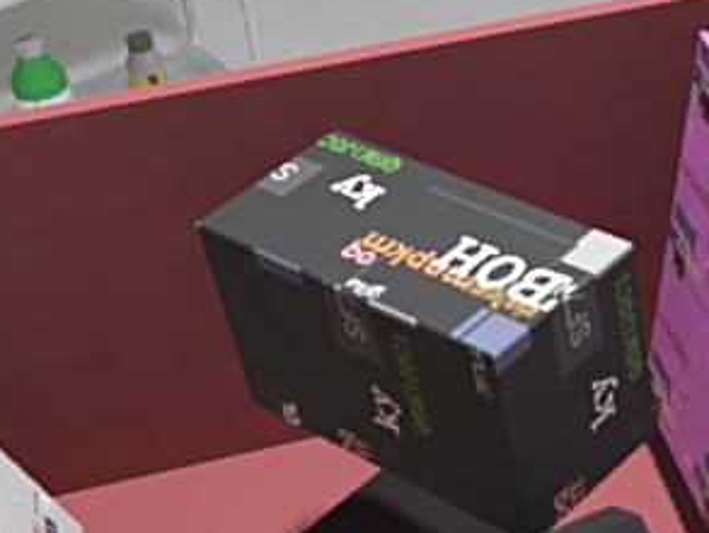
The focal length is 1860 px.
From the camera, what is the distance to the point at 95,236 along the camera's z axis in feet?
2.25

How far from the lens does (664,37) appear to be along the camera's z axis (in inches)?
26.75

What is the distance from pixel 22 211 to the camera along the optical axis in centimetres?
67.5

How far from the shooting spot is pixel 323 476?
2.429 feet

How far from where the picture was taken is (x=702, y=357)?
25.66 inches

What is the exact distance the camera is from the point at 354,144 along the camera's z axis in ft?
2.02

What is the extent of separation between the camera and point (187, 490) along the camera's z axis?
744 millimetres

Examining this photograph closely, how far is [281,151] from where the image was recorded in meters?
0.68
